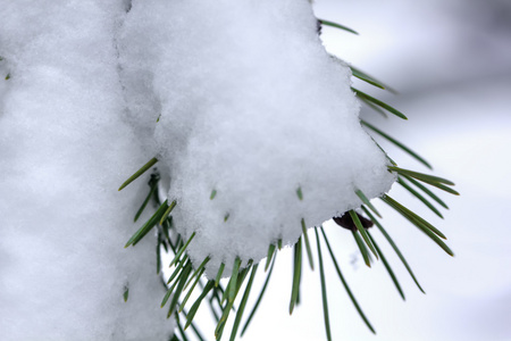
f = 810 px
point column 85, row 14 range from camera: 9.1 inches
the green pine needle at column 345, row 284 depth value: 9.7 inches
camera depth of point column 260, row 161: 7.8 inches
